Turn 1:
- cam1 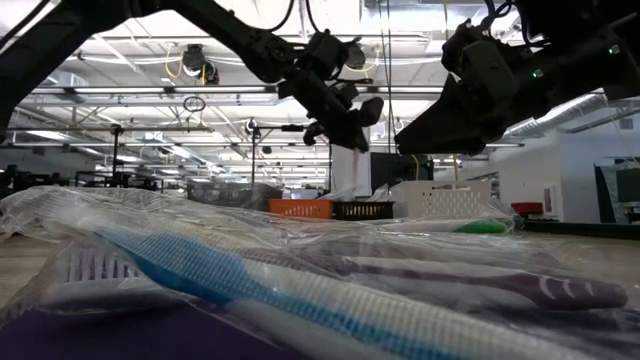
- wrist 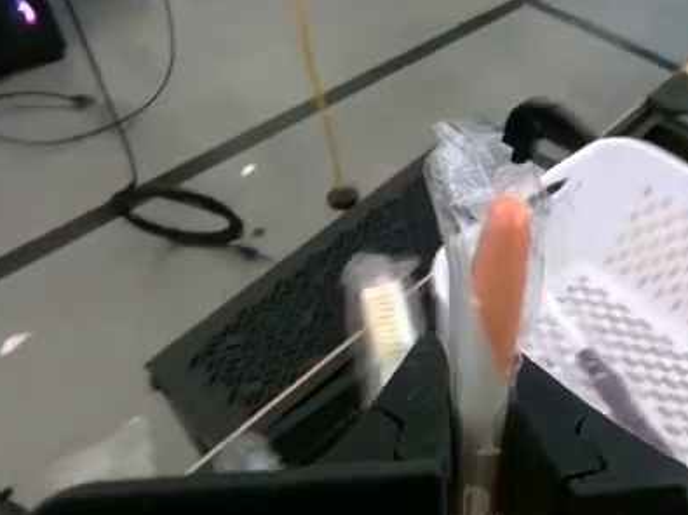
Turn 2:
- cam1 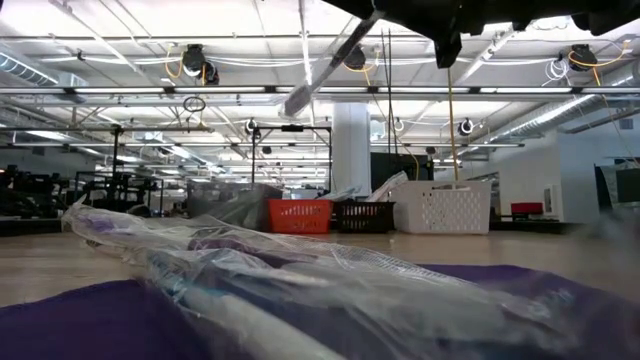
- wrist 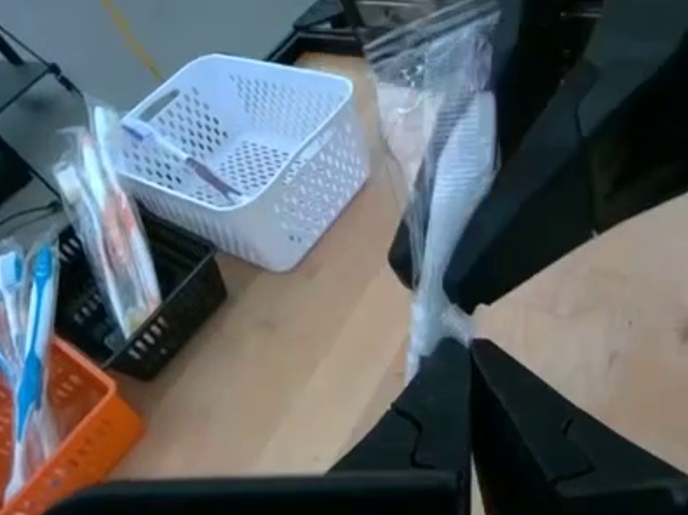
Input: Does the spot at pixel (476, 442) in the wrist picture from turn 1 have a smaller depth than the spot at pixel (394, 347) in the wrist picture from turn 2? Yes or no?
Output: yes
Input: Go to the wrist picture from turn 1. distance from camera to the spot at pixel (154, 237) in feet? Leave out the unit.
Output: 4.9
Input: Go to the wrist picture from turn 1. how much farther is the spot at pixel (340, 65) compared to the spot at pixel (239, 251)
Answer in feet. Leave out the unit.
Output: 1.9
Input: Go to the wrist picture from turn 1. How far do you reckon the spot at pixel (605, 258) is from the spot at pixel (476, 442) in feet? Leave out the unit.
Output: 0.9
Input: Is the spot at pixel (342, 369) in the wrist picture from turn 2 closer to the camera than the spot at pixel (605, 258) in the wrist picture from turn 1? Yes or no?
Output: no
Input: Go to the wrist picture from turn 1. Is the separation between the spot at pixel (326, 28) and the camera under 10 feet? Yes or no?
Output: yes
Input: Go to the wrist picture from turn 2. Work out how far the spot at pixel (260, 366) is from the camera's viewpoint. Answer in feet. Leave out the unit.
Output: 1.3
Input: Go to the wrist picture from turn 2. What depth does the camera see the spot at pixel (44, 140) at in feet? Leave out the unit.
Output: 8.5
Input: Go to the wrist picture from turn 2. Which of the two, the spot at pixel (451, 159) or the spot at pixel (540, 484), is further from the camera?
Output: spot at pixel (451, 159)
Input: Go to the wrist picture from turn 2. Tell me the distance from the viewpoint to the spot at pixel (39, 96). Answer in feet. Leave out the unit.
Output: 9.5
